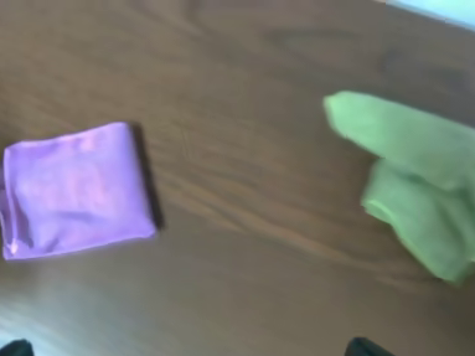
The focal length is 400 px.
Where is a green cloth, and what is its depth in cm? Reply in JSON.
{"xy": [469, 197], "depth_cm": 41.8}
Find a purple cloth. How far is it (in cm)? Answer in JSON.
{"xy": [70, 202], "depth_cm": 42.9}
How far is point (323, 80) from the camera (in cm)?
47.9
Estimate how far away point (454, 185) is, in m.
0.40
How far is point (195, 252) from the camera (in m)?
0.43
